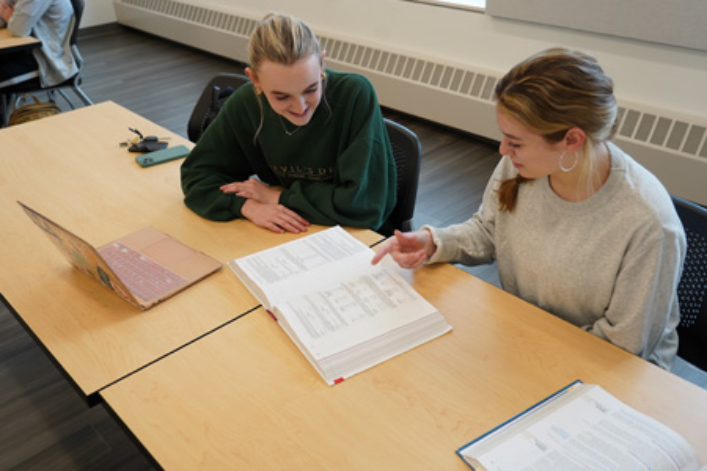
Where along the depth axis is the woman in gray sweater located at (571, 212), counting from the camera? 207.9 cm.
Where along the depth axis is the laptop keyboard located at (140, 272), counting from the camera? 228.8 cm.
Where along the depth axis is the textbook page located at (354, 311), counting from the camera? 210.3 cm.
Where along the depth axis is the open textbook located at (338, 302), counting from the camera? 213.5 cm.
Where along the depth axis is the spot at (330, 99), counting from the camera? 247.2 cm.
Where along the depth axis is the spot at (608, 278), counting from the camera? 203.4 cm.
